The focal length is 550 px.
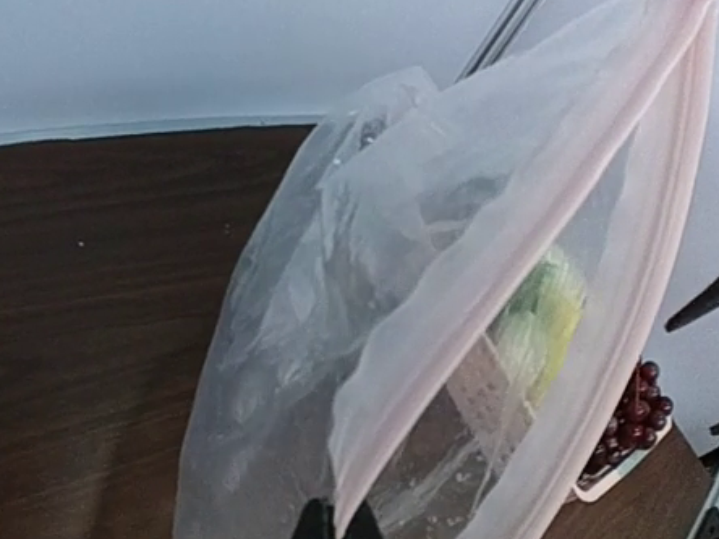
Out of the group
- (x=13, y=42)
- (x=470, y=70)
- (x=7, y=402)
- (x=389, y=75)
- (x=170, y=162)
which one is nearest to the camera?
(x=7, y=402)

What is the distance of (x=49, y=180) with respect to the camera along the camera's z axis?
0.441 metres

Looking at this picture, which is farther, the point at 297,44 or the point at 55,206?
the point at 297,44

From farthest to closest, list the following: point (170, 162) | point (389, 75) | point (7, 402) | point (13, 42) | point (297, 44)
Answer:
point (389, 75) → point (297, 44) → point (170, 162) → point (13, 42) → point (7, 402)

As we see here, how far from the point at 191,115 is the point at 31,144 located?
201 millimetres

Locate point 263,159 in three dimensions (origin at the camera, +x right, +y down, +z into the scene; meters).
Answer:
(-0.109, -0.124, 0.601)

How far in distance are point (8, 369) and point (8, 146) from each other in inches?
9.36

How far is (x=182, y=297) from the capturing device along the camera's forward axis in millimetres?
441

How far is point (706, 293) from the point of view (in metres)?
0.237

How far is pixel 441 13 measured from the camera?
2.287 feet

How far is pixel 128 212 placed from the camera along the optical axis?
46.6 centimetres

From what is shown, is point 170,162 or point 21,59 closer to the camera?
point 21,59

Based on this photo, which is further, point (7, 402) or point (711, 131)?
point (711, 131)

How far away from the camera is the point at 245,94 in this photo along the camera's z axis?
0.624 m

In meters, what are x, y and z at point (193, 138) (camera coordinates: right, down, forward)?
(-0.182, -0.144, 0.568)

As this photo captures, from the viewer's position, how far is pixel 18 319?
354 millimetres

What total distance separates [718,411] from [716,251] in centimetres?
23.8

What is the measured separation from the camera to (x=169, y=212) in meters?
0.489

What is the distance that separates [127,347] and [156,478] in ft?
0.345

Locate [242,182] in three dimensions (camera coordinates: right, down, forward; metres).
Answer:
(-0.124, -0.092, 0.560)

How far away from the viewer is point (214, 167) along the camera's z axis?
1.824 ft

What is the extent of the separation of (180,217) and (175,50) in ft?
0.593

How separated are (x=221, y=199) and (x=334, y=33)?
261 millimetres
